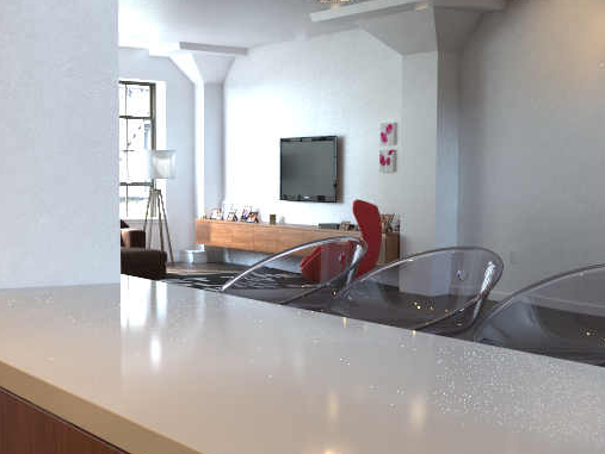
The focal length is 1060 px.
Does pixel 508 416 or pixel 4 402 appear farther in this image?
pixel 4 402

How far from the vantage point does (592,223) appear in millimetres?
9474

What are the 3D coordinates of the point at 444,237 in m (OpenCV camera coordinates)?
(1.49, 0.11, 11.00)

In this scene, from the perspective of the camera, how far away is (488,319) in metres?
2.52

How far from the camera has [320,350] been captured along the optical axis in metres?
2.14

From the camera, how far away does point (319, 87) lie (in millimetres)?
13276

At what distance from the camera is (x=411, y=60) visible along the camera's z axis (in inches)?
442

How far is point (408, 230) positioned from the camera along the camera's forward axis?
1130cm

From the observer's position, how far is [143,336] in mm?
2340

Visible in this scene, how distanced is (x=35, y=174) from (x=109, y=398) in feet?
5.99

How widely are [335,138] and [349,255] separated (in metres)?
9.40

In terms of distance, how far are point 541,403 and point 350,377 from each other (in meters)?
0.37

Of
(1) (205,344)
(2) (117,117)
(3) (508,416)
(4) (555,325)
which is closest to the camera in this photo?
(3) (508,416)

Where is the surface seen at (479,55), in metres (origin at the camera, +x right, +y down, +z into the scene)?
(1.80, -1.76, 10.75)

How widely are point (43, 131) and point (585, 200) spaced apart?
23.1 ft

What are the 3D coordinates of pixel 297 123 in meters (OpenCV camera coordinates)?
(-0.05, -1.33, 13.72)

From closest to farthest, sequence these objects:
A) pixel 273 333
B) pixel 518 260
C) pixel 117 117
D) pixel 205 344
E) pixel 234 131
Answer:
1. pixel 205 344
2. pixel 273 333
3. pixel 117 117
4. pixel 518 260
5. pixel 234 131

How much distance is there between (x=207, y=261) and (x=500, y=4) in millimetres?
6509

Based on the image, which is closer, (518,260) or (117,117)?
(117,117)

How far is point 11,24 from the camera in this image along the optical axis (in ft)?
10.9

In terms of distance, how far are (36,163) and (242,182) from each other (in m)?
11.6

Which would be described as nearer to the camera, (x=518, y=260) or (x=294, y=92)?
(x=518, y=260)

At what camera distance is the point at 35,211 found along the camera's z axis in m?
3.38
